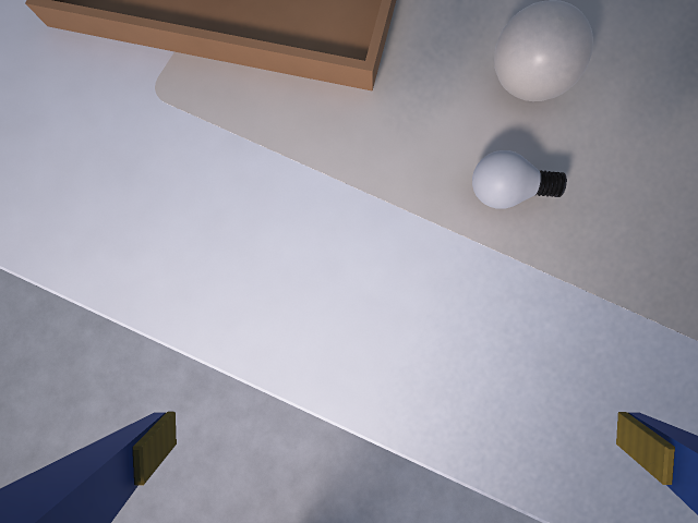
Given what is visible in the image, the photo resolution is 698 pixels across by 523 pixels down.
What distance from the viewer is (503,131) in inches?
12.38

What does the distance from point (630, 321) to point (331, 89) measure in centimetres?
26.6

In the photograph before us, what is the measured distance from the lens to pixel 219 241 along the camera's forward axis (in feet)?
1.010

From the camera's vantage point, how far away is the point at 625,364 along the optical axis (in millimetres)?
276

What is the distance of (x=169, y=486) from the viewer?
39.17 inches

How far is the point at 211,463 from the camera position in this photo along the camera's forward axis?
1001mm

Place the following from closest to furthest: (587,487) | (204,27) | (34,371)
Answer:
(587,487)
(204,27)
(34,371)

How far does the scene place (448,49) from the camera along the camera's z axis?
0.331 metres

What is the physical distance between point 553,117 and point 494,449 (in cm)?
23.6

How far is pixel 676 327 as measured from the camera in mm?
279

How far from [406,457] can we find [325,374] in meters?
0.072

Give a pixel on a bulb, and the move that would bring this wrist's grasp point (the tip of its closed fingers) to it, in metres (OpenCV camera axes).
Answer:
(513,180), offset (0.091, -0.091, 0.161)

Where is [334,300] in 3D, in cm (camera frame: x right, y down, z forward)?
(-1.0, 2.6, 29.5)

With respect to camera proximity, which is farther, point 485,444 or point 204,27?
point 204,27

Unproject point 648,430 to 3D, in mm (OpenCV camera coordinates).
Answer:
(67, 38, 95)

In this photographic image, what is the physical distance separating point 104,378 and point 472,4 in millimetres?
1102

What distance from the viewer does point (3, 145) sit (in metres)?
0.333

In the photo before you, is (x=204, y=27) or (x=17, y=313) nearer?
(x=204, y=27)
